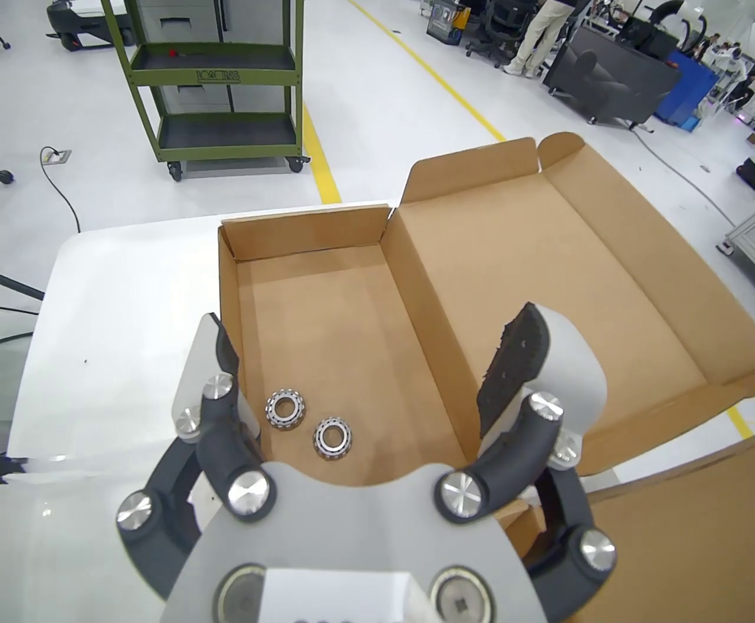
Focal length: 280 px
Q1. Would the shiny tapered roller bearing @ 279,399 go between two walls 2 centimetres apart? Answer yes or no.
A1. No

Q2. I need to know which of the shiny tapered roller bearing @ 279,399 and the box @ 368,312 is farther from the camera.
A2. Looks like the box.

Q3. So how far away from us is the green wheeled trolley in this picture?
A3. It's roughly 106 centimetres from the lens.

